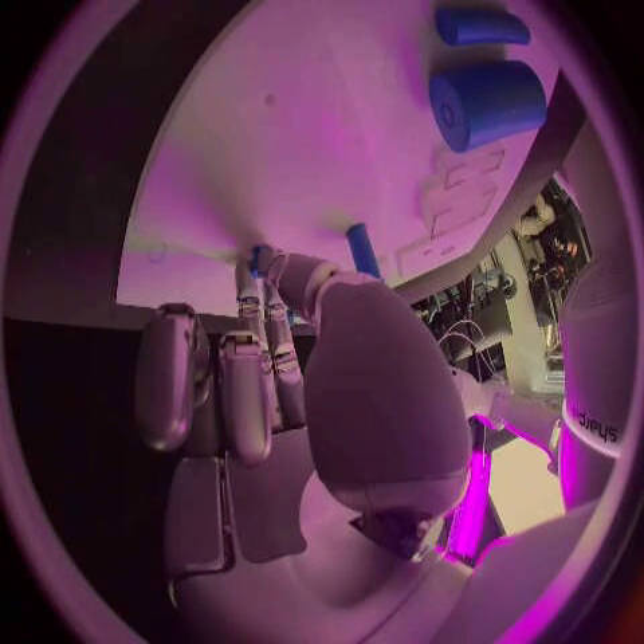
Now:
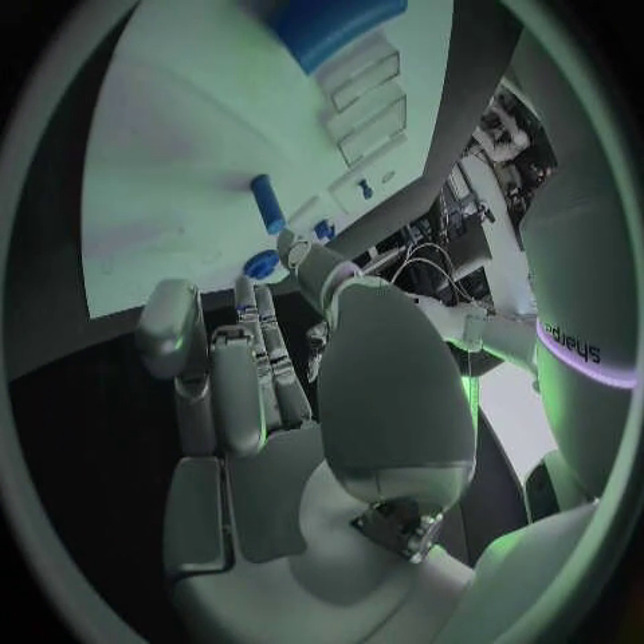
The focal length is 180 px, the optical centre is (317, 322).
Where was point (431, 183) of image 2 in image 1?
[474, 258]
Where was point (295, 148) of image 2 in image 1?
[393, 206]
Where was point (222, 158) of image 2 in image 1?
[330, 190]
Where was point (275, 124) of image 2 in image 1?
[389, 177]
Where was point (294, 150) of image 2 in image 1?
[390, 209]
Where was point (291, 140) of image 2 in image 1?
[393, 198]
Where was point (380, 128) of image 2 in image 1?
[466, 210]
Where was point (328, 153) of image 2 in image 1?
[411, 220]
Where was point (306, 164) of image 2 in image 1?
[393, 224]
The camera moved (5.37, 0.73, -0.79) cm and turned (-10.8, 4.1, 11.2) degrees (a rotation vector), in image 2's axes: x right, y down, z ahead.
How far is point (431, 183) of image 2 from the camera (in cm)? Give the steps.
Same point in image 1: (474, 258)
Lens distortion: too large to triangulate
Estimated depth ≈ 34.0 cm
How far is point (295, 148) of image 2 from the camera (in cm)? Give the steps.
Same point in image 1: (393, 206)
Lens distortion: too large to triangulate
Estimated depth ≈ 12.4 cm
